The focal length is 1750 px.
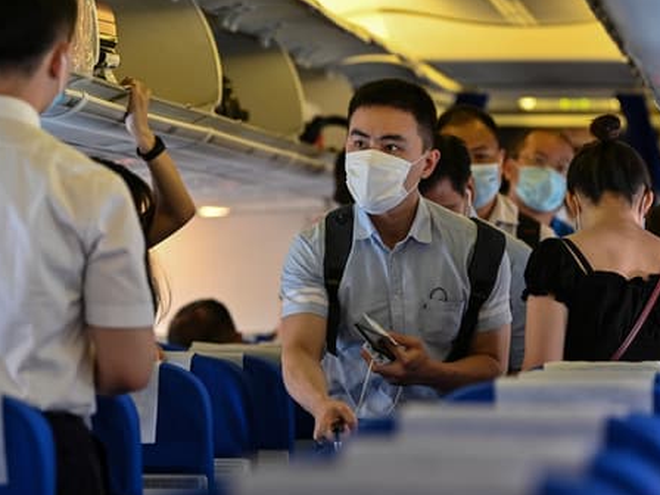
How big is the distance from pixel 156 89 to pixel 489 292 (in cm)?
614

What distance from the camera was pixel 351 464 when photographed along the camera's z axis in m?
2.40

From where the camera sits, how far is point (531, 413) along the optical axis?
119 inches

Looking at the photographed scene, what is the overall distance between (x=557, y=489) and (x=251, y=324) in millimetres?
19335

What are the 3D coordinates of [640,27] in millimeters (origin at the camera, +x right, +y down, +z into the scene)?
(1120, -796, 6274)

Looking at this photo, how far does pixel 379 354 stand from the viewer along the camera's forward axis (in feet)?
19.2

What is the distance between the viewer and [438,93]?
65.0ft

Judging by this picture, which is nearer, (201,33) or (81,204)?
(81,204)

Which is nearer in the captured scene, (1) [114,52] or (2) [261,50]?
(1) [114,52]

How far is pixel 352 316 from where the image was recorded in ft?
20.1

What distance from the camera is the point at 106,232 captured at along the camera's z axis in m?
4.19

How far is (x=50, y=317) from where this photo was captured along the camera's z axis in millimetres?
4234

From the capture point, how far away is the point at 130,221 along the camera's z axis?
166 inches

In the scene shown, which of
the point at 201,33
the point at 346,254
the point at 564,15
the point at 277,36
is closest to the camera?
the point at 346,254

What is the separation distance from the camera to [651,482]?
261 centimetres

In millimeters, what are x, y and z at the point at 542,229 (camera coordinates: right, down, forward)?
(1197, -103, 9808)

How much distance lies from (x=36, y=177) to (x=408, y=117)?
225 cm

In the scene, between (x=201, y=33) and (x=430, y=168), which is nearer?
(x=430, y=168)

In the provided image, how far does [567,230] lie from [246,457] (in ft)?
14.5

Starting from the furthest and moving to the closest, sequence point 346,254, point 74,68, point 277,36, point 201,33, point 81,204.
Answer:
point 277,36 > point 201,33 > point 74,68 > point 346,254 > point 81,204

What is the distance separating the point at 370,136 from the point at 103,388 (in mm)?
2028

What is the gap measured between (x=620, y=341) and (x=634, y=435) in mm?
3081

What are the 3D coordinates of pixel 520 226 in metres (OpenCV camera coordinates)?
(1.06, -0.12, 9.68)
